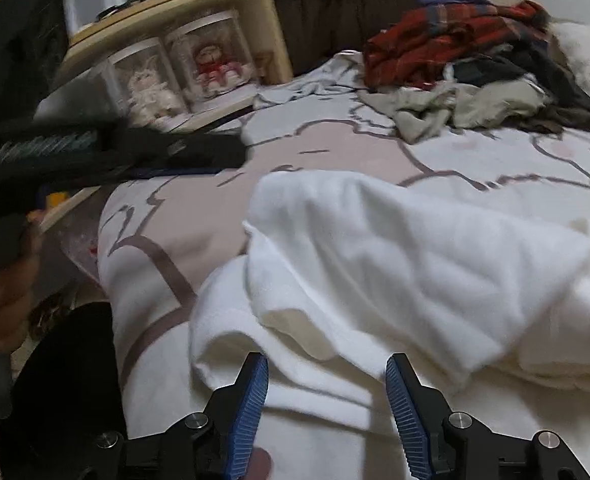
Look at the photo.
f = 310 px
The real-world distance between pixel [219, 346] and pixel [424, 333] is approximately 8cm.
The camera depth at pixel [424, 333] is 11cm.
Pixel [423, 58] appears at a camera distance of 41cm.
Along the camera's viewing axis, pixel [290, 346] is 13cm out.
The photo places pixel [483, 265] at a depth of 10cm.
